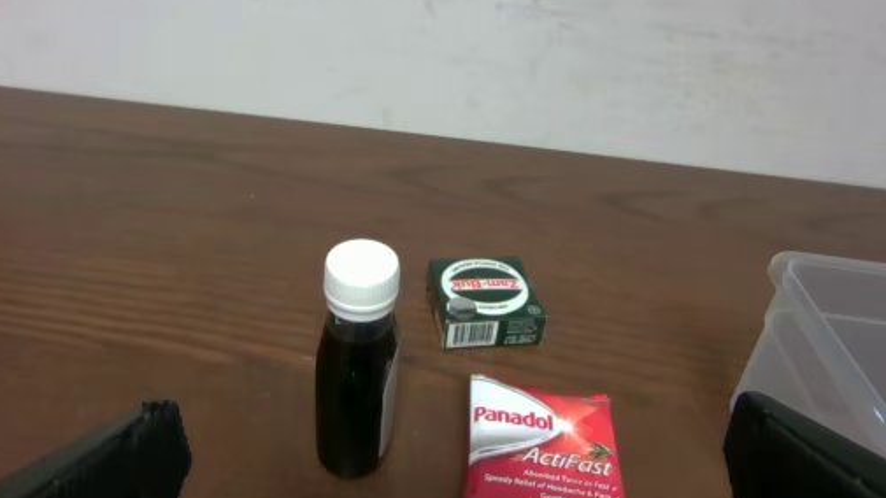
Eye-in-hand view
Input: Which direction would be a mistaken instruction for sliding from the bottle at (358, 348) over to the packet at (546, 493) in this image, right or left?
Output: left
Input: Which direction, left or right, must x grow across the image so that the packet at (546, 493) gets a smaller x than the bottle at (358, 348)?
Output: left
